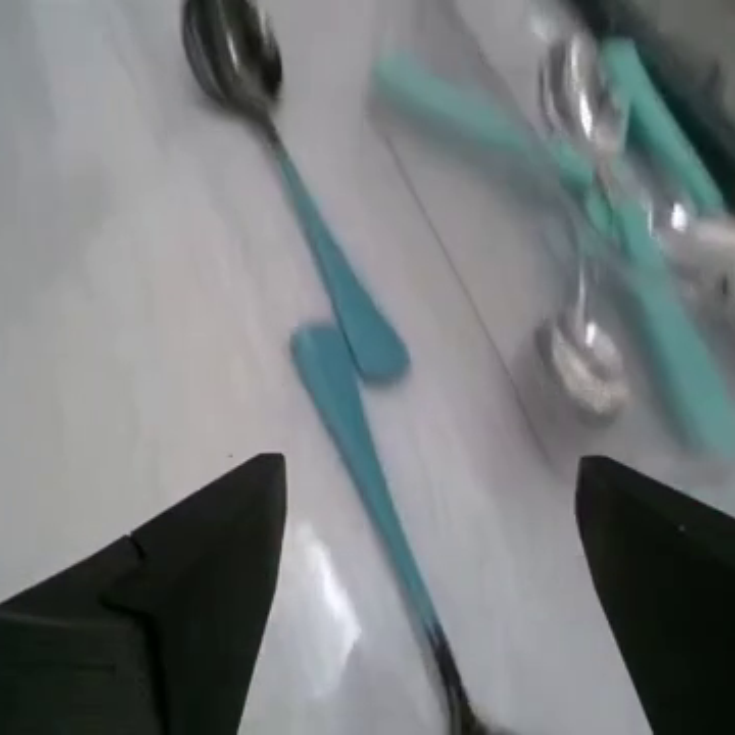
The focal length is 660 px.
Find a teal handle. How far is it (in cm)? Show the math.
Location: (319, 354)
Endpoints: (310, 326), (416, 618)
Span in pixels = √((416 - 310)² + (618 - 326)²) = 311 px
Actual span ≈ 10.9 cm
Distance from the camera = focal length × actual span / span in pixels = 660 × 10.9 / 311 = 23.1 cm
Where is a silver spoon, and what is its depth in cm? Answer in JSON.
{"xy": [233, 58], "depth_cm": 28.6}
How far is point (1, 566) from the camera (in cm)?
19.2
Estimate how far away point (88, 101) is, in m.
0.286
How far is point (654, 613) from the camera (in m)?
0.082
